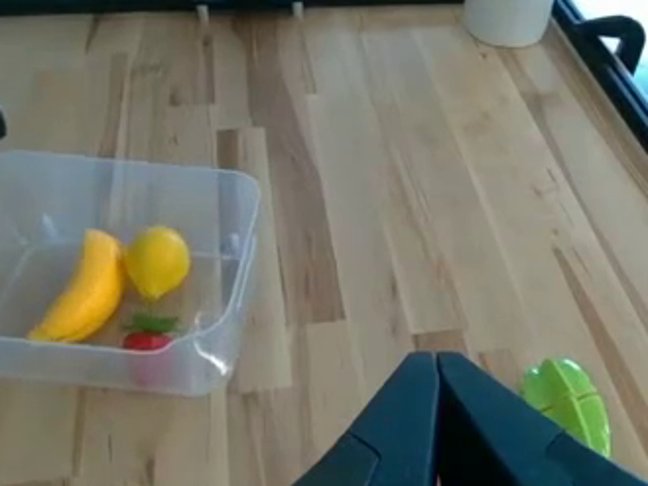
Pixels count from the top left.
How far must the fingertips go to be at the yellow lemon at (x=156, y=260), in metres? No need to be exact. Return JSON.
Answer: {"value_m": 0.37}
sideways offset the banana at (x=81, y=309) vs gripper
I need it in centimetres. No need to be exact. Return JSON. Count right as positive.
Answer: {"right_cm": -21}
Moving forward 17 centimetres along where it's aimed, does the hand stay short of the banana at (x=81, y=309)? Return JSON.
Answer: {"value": true}
